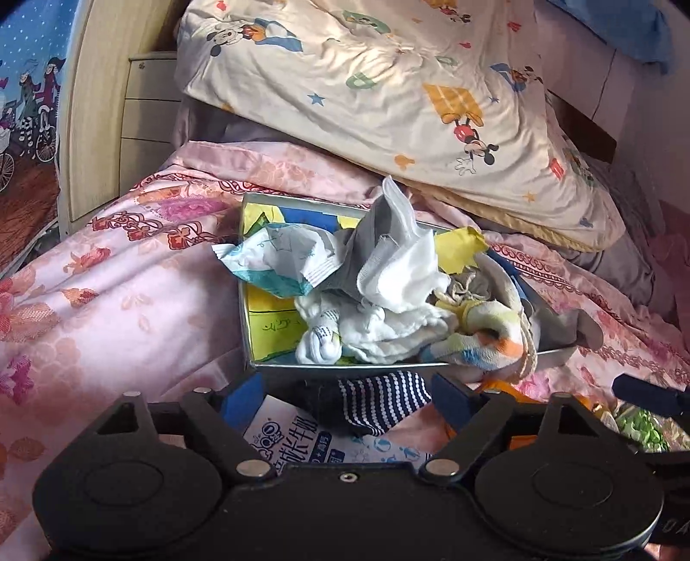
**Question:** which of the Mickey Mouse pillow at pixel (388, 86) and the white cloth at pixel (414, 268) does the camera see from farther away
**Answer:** Mickey Mouse pillow

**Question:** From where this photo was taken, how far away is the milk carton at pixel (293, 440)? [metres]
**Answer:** 0.145

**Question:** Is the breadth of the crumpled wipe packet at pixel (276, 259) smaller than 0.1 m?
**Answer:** Yes.

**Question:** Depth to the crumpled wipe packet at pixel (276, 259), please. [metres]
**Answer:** 0.220

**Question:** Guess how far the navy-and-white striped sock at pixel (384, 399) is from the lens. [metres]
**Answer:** 0.175

